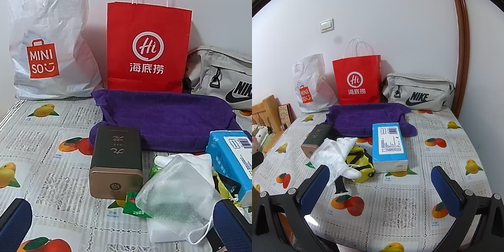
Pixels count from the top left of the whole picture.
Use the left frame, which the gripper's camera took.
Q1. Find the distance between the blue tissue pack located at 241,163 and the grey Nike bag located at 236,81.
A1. approximately 34.9 cm

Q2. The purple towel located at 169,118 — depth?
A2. approximately 55.1 cm

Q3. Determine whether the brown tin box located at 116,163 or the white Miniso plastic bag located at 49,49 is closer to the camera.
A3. the brown tin box

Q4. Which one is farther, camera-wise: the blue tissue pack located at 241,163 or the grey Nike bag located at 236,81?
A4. the grey Nike bag

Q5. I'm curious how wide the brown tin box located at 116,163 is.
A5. approximately 7.8 cm

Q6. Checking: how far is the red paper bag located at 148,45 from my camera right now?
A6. approximately 55.6 cm

